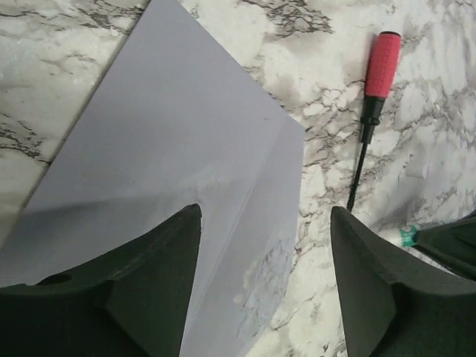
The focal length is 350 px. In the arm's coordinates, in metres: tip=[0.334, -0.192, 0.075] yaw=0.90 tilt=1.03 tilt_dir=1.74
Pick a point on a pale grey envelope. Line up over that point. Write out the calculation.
Pale grey envelope: pixel (177, 129)
Where the gripper would land: (183, 190)
Error right in the image ≈ -0.002 m
Error up in the image ≈ 0.033 m
Image right, in the arm's axes = (cos(yaw), sin(yaw)) = (cos(0.90), sin(0.90)) = (0.622, 0.783)
Image up, in the arm's axes = (-sin(yaw), cos(yaw)) = (-0.783, 0.622)
Move = error right · image right + error up · image up = -0.002 · (0.622, 0.783) + 0.033 · (-0.783, 0.622) = (-0.027, 0.019) m
Target = tip + move = (0.334, -0.192) + (-0.027, 0.019) = (0.307, -0.173) m
Length of the move = √((-0.027)² + 0.019²) = 0.033 m
Lined up before the move (within 0.02 m)? 0.033 ≥ 0.02, so no
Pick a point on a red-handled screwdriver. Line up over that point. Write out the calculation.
Red-handled screwdriver: pixel (384, 55)
Where the gripper would land: (183, 190)
Error right in the image ≈ 0.189 m
Error up in the image ≈ 0.087 m
Image right, in the arm's axes = (cos(yaw), sin(yaw)) = (cos(0.90), sin(0.90)) = (0.622, 0.783)
Image up, in the arm's axes = (-sin(yaw), cos(yaw)) = (-0.783, 0.622)
Move = error right · image right + error up · image up = 0.189 · (0.622, 0.783) + 0.087 · (-0.783, 0.622) = (0.049, 0.202) m
Target = tip + move = (0.334, -0.192) + (0.049, 0.202) = (0.383, 0.010) m
Length of the move = √(0.049² + 0.202²) = 0.208 m
Lined up before the move (within 0.02 m)? 0.208 ≥ 0.02, so no
